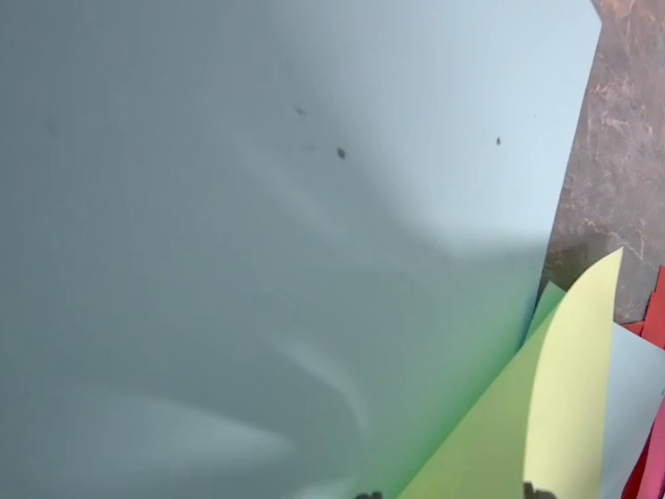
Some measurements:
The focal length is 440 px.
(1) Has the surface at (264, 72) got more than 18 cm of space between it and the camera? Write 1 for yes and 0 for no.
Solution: 0
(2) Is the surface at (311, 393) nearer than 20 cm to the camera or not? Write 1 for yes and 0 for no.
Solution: 1
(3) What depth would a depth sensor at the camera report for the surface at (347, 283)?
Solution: About 10.0 cm.
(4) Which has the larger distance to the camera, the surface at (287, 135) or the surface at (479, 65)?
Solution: The surface at (479, 65).
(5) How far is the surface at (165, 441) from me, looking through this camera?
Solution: About 8.4 cm.
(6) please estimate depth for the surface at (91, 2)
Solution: About 7.3 cm.
